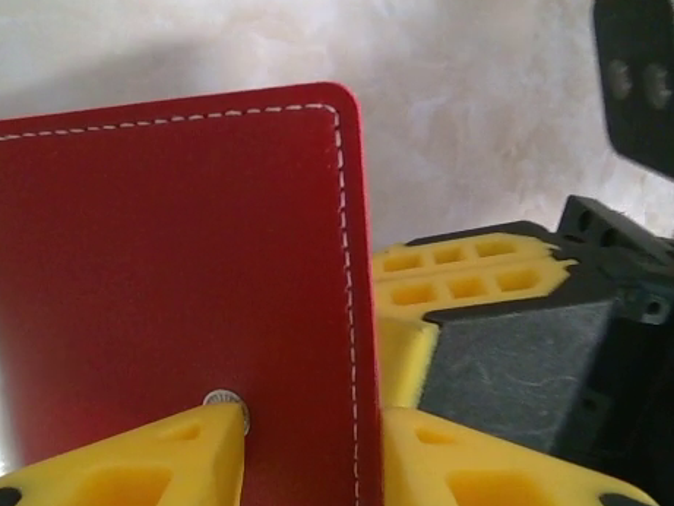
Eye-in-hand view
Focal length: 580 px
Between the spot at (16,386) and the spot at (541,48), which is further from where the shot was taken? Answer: the spot at (541,48)
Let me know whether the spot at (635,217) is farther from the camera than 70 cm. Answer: no
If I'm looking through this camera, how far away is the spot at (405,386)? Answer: about 12.0 cm
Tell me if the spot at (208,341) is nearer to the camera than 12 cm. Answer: yes
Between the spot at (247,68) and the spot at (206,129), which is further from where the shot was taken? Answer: the spot at (247,68)
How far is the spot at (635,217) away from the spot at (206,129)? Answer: about 36.7 cm
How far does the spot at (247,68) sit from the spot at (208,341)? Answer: about 8.5 cm
